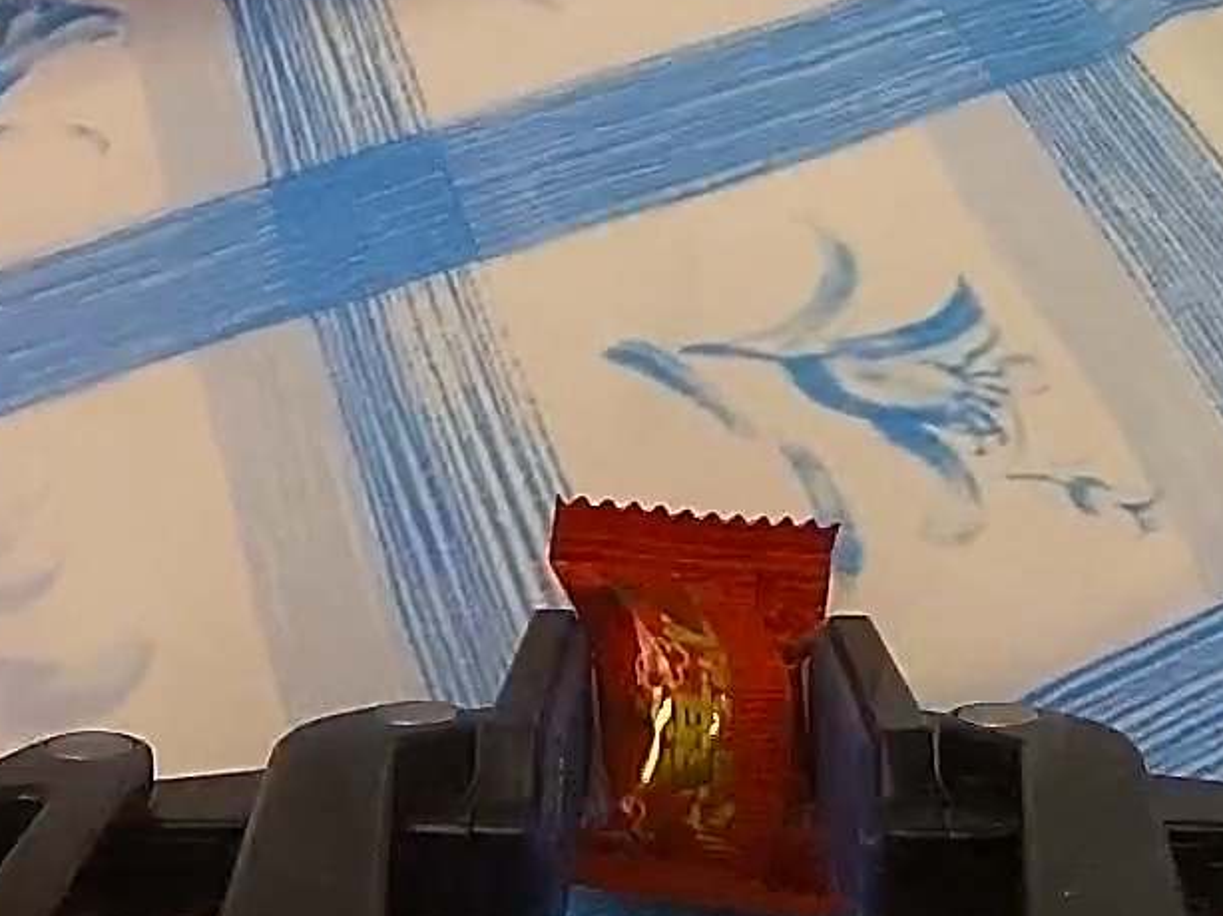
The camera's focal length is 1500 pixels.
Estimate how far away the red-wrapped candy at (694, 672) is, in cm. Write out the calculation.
Real span ~ 3.7 cm
Endpoints: (692, 516), (698, 903)
Span in pixels = sqrt((698 - 692)**2 + (903 - 516)**2) = 387 px
Depth = focal length * real span / span in pixels = 1500 * 3.7 / 387 = 14.3 cm
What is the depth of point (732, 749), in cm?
13.3
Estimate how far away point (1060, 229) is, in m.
0.216
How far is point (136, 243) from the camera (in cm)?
21.9
